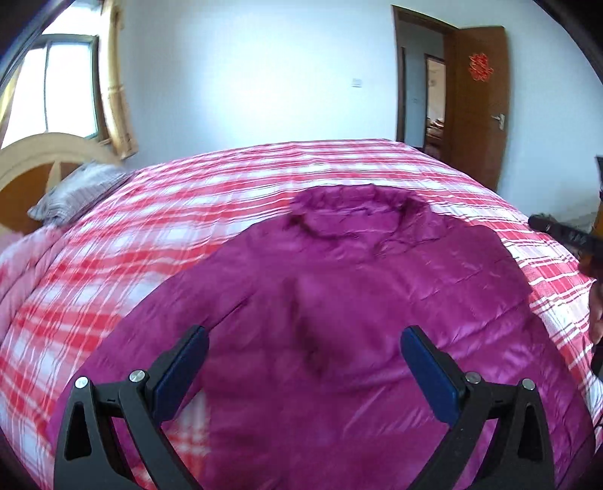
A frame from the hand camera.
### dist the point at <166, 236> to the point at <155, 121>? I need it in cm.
Straight line: 201.5 centimetres.

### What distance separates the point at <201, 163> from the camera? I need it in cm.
I'd say 93.7 centimetres.

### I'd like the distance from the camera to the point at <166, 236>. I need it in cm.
The point at <166, 236> sits about 41.5 centimetres away.

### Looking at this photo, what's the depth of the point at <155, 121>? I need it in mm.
It's 1546 millimetres away.

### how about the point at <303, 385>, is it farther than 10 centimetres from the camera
yes

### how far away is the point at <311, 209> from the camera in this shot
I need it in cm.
35.8 centimetres, roughly.

